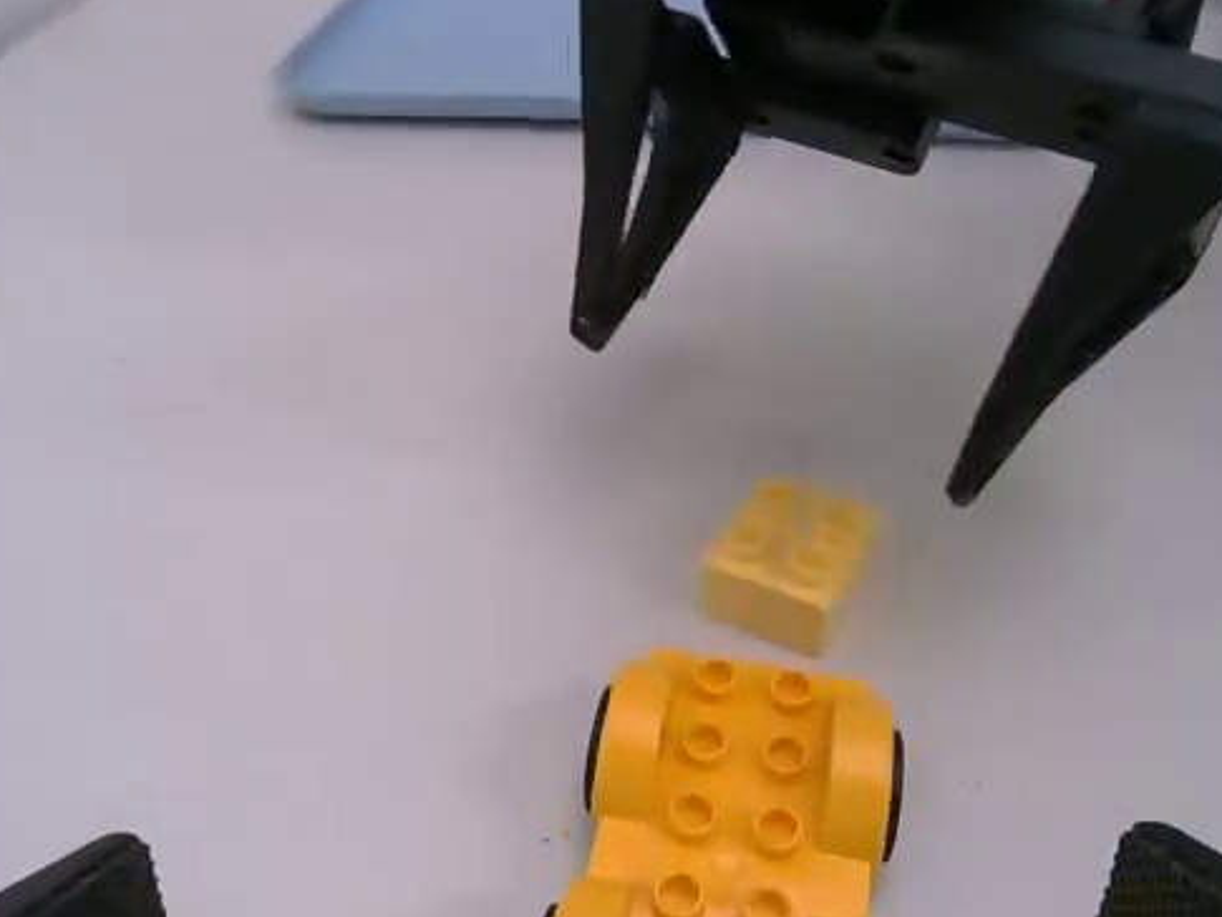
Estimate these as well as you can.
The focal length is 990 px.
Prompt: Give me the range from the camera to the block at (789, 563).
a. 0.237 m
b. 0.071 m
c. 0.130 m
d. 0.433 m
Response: a

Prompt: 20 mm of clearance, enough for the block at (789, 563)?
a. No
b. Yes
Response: a

